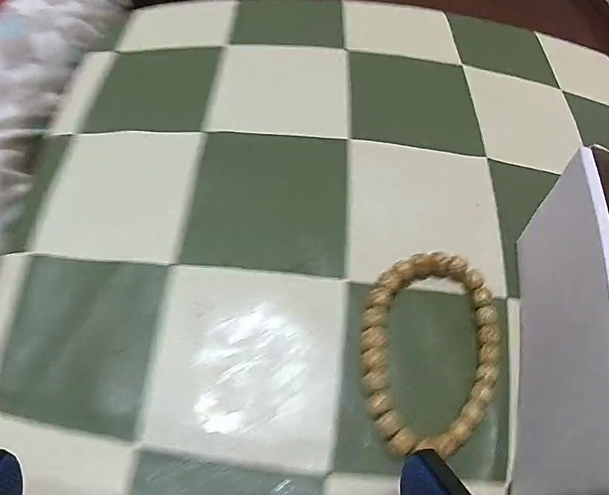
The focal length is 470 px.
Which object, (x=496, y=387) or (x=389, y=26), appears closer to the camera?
(x=496, y=387)

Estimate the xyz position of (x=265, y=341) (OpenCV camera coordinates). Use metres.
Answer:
(-0.016, 0.038, 0.185)

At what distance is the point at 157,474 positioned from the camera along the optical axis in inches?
6.14

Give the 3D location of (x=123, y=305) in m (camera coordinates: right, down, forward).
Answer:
(-0.079, 0.025, 0.190)

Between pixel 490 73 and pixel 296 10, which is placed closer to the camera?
pixel 490 73

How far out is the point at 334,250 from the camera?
207 mm

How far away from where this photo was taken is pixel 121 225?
0.690 feet

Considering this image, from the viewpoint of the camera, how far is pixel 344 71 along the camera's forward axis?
0.877 ft

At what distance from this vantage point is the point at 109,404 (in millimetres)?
168

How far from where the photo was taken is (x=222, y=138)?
238mm

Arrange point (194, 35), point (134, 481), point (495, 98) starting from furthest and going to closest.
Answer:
point (194, 35) → point (495, 98) → point (134, 481)

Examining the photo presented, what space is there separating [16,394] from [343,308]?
0.148 m

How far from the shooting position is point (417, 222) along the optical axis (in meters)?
0.215

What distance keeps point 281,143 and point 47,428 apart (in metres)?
0.177

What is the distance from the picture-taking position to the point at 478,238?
213mm

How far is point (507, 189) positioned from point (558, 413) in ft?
0.408

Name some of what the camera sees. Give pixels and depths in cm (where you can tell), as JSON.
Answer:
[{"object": "tan beaded bracelet", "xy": [430, 354]}, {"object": "green-and-cream checkered table", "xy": [266, 198], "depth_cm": 21.9}, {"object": "white cardboard box", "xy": [576, 333], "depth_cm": 14.0}]

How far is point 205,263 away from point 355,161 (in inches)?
3.62
